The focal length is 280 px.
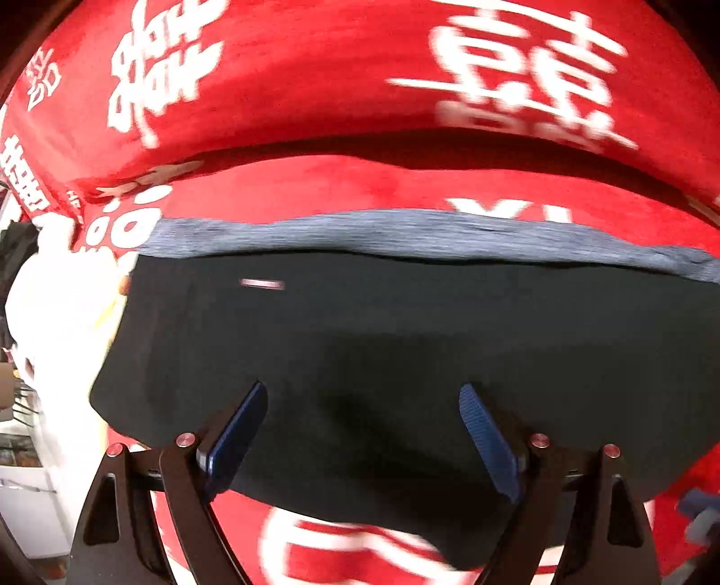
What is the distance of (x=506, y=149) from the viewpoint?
18.9 centimetres

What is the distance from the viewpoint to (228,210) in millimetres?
224

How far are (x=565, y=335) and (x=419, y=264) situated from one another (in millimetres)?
97

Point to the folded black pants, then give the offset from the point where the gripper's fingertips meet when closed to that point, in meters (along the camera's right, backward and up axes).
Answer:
[405, 333], offset (0.024, -0.018, 0.020)

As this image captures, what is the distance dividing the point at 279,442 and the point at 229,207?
0.204 m

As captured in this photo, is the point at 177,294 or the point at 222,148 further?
the point at 222,148

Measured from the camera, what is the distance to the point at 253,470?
0.130 m

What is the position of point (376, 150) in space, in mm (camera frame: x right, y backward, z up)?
(13, -222, 141)

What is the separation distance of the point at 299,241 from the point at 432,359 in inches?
4.12

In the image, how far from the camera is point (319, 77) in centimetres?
15.2

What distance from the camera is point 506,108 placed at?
13.9cm

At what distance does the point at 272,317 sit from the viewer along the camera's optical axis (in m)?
0.162

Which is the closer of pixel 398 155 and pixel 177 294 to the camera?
pixel 177 294

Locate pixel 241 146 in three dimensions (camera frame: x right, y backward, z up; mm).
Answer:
(-121, -228, 161)

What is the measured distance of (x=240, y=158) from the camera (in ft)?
0.822

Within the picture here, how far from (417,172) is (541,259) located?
0.133 meters

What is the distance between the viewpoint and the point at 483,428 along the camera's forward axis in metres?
0.085

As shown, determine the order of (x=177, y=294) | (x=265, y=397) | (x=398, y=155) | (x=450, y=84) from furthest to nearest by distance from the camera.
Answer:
1. (x=398, y=155)
2. (x=177, y=294)
3. (x=450, y=84)
4. (x=265, y=397)
